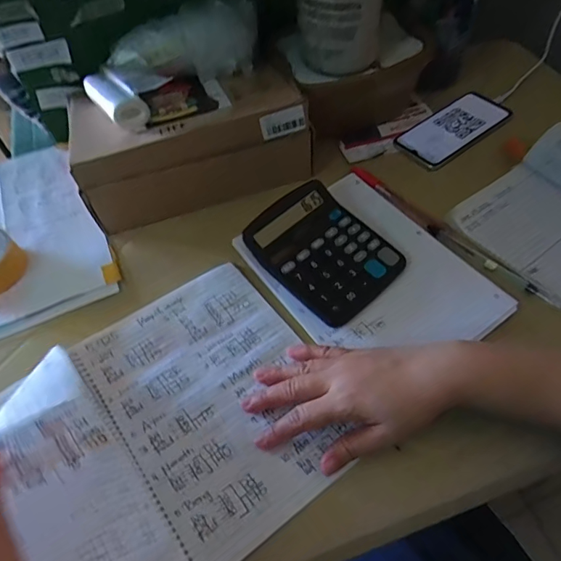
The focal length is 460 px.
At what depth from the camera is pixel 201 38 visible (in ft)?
1.787

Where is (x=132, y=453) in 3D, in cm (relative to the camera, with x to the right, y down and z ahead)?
(-12.6, 14.7, 39.4)

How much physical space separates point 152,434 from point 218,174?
0.973 feet

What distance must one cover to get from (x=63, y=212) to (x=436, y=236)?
44.8cm

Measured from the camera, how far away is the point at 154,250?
0.537 meters

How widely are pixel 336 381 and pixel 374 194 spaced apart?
0.858ft

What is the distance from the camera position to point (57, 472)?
0.351 metres

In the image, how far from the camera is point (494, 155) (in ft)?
1.935

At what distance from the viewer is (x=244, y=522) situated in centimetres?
35.7

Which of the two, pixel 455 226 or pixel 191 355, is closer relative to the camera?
pixel 191 355

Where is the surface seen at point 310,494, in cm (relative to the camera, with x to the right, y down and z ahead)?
(2.4, 17.0, 36.3)

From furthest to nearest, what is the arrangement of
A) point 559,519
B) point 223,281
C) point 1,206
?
1. point 559,519
2. point 1,206
3. point 223,281

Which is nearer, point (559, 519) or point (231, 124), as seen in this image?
point (231, 124)

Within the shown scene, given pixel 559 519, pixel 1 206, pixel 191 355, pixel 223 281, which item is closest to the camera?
pixel 191 355

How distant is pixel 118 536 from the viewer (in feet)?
1.059

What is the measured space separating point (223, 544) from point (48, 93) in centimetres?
57.0

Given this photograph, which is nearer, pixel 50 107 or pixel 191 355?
pixel 191 355

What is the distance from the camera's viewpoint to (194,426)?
1.332ft

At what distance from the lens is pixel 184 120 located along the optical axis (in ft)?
1.667

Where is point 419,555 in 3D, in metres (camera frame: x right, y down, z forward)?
(0.140, 0.278, 0.457)

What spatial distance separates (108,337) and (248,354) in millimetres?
142

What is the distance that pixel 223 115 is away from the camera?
1.642 ft

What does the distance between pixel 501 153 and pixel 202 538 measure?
0.546m
